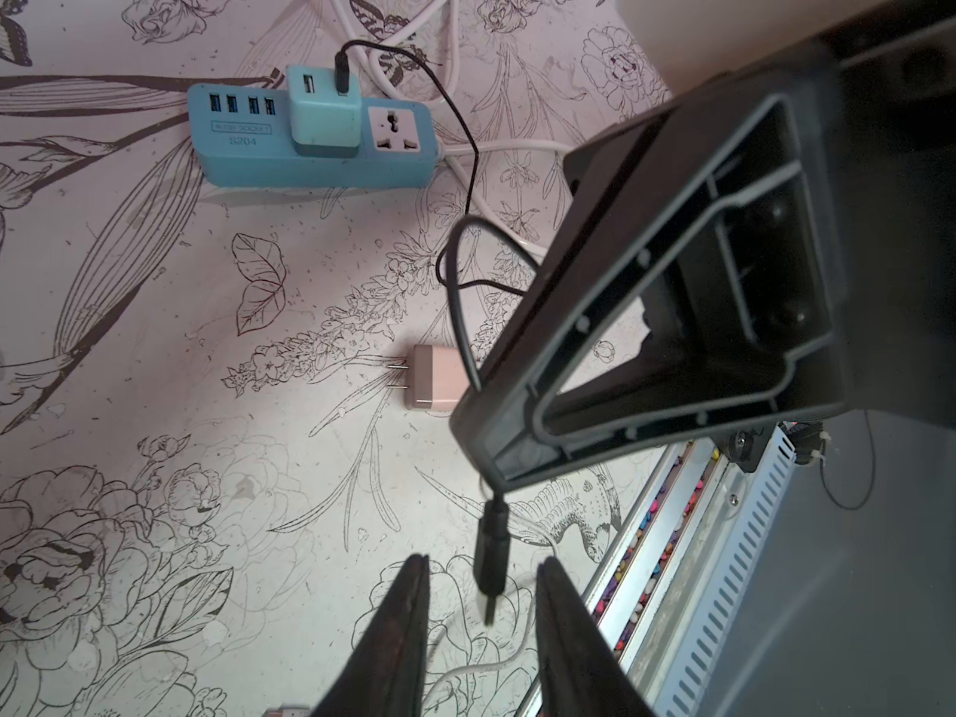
From the camera's view, which side of the pink wall adapter faces away from the blue power strip, left or right, so a sideways reach there won't hit the blue power strip? Answer: Right.
If the photo were flipped upside down, which of the pink wall adapter or the teal charger would end up nearer the top edge? Answer: The pink wall adapter.
Would you agree or disagree with calling it a mistake to say the teal charger is right of the gripper from the camera's view? Answer: Agree.
Which way do you tap the blue power strip, right or left in this view, to open the gap between it and the pink wall adapter? Answer: Left.
With pixel x growing to the right, is the teal charger's x-coordinate smaller or larger than the gripper's in the camera image? Answer: Smaller.
In top-left-origin pixel coordinates, is the y of the blue power strip minus the y of the pink wall adapter negative or positive? Answer: Negative.
